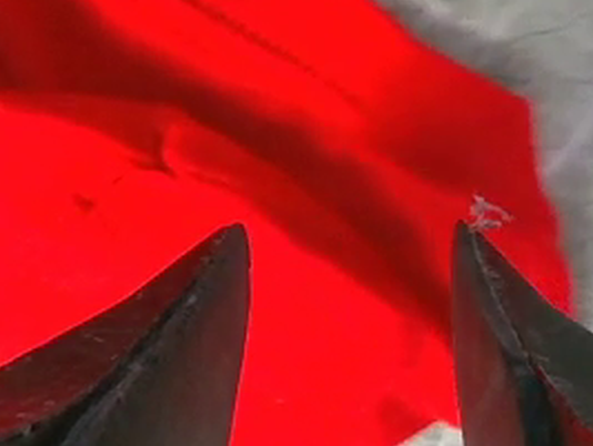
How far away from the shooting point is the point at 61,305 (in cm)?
20.3

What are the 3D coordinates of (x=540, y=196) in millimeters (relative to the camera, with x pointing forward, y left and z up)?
(166, -47, 5)

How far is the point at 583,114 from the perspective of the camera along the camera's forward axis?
15.7 cm

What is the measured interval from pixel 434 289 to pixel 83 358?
0.323ft

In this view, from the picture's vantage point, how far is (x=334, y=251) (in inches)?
6.84

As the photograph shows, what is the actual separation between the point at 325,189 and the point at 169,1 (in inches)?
1.84

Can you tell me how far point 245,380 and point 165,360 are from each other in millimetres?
101

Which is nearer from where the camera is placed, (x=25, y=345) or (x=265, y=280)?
(x=265, y=280)

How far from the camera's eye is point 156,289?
0.118 meters

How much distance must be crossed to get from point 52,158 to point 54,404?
10.4cm

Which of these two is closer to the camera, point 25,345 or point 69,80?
point 69,80

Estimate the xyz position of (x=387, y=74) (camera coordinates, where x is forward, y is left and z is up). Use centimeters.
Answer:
(15.9, -1.7, 2.8)

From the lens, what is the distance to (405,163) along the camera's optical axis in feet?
0.551

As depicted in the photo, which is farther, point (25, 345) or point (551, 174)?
point (25, 345)

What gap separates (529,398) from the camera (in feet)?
0.261

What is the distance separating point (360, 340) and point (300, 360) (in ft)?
0.051

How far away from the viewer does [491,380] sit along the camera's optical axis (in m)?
0.097

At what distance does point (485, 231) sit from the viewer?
17.0 centimetres

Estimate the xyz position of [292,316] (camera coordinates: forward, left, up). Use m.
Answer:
(0.185, 0.001, -0.019)

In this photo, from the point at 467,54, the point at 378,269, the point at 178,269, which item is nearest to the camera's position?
the point at 178,269

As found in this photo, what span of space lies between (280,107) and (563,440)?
0.367 ft

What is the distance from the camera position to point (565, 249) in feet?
0.573

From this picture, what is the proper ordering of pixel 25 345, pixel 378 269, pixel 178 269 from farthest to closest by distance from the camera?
pixel 25 345 > pixel 378 269 > pixel 178 269
